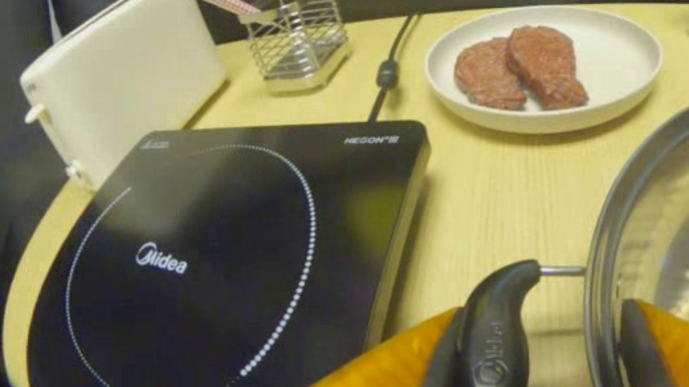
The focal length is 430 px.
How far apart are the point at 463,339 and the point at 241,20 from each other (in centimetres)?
43.1

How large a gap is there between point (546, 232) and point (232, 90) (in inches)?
17.96

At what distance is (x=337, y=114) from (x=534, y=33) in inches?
8.44

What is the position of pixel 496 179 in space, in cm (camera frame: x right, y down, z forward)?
(10.4, -1.0, 27.8)

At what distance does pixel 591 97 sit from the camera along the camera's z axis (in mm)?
293

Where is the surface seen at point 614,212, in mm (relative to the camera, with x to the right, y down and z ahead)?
(99, 11, 135)

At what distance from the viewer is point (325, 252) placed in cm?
21.3

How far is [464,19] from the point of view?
494mm

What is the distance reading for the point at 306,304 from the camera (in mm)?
194

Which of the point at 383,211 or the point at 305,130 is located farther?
the point at 305,130

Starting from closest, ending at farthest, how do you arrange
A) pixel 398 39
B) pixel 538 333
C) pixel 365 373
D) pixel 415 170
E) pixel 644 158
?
1. pixel 365 373
2. pixel 644 158
3. pixel 538 333
4. pixel 415 170
5. pixel 398 39

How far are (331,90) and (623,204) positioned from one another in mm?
370

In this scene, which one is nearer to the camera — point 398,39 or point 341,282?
point 341,282

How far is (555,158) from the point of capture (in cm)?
26.9

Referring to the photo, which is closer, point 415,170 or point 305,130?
point 415,170

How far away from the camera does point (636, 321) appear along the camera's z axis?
10.7 cm

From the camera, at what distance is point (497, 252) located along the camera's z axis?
0.778 feet

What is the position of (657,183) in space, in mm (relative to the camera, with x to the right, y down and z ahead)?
(134, -1, 147)

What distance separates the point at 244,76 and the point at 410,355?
1.747 ft

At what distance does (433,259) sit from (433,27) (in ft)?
1.264

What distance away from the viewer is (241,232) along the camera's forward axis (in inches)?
9.54

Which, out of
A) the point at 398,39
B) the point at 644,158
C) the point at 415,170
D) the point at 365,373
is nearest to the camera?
the point at 365,373

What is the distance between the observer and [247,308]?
203 mm
